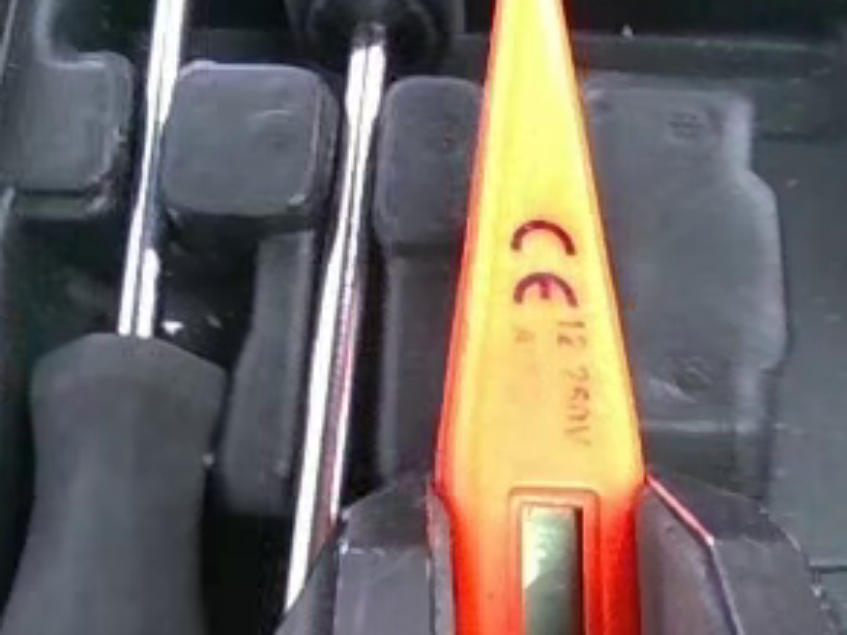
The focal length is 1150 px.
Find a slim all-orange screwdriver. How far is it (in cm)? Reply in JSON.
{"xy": [549, 537], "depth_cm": 9.1}
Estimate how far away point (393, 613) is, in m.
0.075
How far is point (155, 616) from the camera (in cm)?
10.6
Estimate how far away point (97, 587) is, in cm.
10.6
